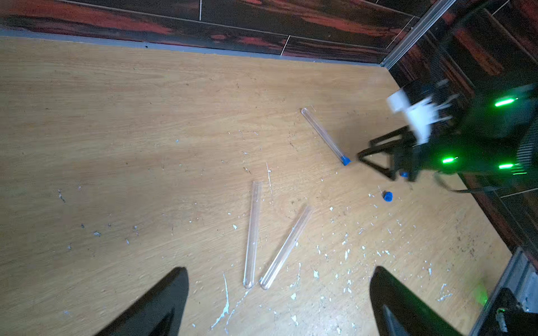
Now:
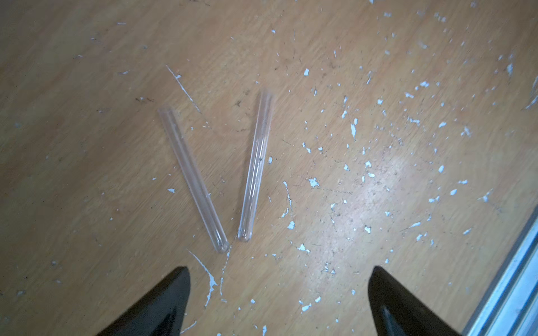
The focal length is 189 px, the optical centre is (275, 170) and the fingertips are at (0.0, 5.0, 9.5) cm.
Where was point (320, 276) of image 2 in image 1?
out of view
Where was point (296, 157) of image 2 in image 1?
[311, 251]
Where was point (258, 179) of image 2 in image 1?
[288, 252]
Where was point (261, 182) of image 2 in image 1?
[288, 254]
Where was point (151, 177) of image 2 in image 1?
[227, 212]
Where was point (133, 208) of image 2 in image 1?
[207, 223]
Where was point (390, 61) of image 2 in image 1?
[372, 229]
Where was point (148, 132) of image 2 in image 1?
[240, 187]
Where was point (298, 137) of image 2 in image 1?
[316, 241]
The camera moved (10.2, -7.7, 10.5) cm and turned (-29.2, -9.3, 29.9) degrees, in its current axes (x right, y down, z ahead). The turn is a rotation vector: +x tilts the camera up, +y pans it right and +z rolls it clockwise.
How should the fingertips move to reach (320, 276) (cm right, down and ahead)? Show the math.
In image 1: out of view, so can't triangulate
Depth: about 20.5 cm
Right of the camera: about 4.9 cm
Down from the camera: about 10.8 cm
Offset = (right, down, depth) - fingertips = (4.9, 10.8, 20.5) - (0.0, 5.0, 9.5) = (4.9, 5.8, 11.0) cm
Between the fingers? no
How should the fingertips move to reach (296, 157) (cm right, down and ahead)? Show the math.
In image 1: (311, 251)
Lens distortion: small
Corrected for the turn = (311, 251) rotated by (29.2, 9.3, -29.9) degrees = (352, 119)
Shift in x = 352 - 296 = 56 px
Pixels from centre = 352 - 275 = 77 px
Depth = (focal length * move right - pixels from centre * move ahead) / shift = (189 * 10.2 - 77 * 10.5) / 56 = (1927.8 - 808.5) / 56 = 1119.3 / 56 = 20.0 cm
Right of the camera = (x - centre x) * depth / focal length = (296 - 275) * 20.0 / 189 = 2.2 cm
Down from the camera = (y - centre y) * depth / focal length = (157 - 170) * 20.0 / 189 = -1.4 cm
Offset = (right, down, depth) - fingertips = (2.2, -1.4, 20.0) - (0.0, 5.0, 9.5) = (2.2, -6.4, 10.5) cm
Between the fingers? no
